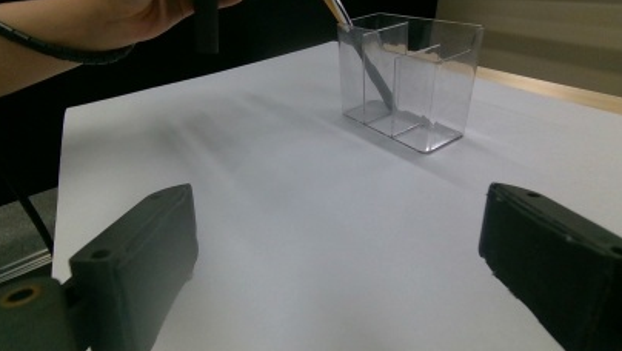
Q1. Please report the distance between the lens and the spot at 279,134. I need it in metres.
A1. 0.364 metres

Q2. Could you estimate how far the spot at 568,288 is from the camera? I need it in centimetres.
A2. 6.6 centimetres

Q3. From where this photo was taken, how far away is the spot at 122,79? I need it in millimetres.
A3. 1053 millimetres

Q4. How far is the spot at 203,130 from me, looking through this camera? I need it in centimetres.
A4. 39.2 centimetres

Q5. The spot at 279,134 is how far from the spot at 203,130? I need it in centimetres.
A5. 9.6 centimetres

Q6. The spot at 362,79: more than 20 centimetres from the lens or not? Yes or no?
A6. yes

